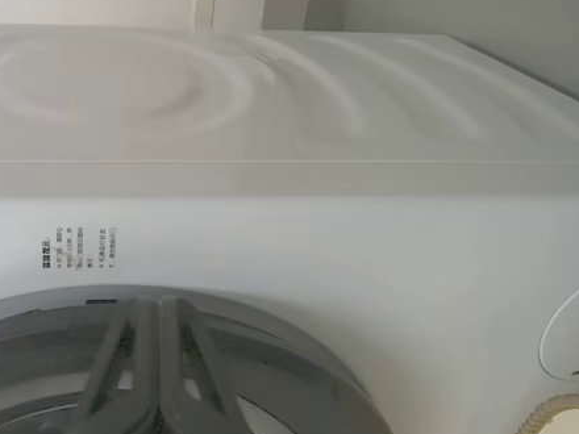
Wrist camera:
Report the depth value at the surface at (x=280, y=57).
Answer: 70.0 centimeters
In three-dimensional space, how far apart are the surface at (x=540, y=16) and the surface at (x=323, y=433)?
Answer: 51.0 centimeters
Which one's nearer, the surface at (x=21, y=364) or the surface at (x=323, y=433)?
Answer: the surface at (x=21, y=364)
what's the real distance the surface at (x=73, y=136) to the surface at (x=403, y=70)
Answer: 37.9 centimeters
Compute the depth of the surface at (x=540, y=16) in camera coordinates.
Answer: 74.2 centimeters
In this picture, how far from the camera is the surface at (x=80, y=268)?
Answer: 38.0 centimeters
